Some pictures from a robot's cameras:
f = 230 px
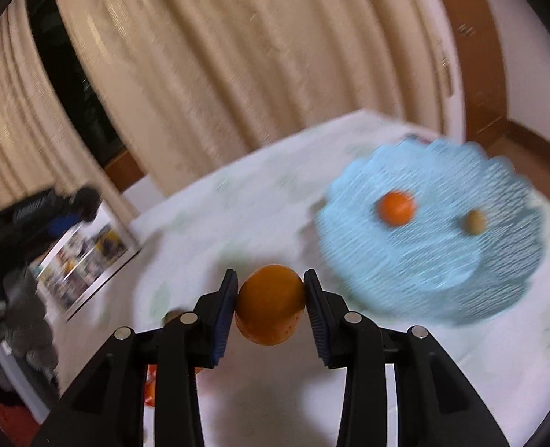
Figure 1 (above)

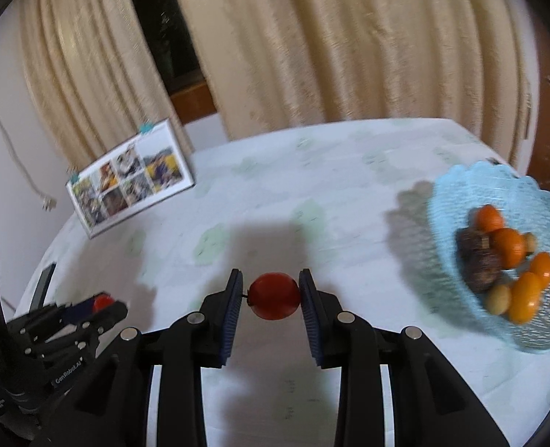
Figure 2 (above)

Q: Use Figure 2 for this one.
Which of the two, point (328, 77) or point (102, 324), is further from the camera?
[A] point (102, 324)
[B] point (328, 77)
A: B
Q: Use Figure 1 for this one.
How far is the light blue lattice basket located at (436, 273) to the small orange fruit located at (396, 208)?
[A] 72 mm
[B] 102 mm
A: A
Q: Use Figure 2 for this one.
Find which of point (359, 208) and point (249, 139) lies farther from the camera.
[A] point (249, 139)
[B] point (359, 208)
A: A
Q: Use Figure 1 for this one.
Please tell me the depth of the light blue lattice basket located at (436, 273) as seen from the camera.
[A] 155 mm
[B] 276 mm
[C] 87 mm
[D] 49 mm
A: A
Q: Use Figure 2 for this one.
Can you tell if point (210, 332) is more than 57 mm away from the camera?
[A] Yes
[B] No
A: A
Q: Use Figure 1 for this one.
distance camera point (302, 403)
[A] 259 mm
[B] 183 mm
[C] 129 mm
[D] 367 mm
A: C
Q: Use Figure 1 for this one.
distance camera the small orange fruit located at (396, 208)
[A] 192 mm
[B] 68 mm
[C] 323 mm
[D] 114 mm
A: A
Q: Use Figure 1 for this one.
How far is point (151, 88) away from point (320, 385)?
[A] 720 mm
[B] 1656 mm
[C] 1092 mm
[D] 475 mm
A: A
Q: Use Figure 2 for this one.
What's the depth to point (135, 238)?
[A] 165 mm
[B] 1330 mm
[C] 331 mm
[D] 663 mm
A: C
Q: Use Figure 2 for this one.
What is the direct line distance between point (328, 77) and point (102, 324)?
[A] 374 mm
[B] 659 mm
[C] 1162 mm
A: B
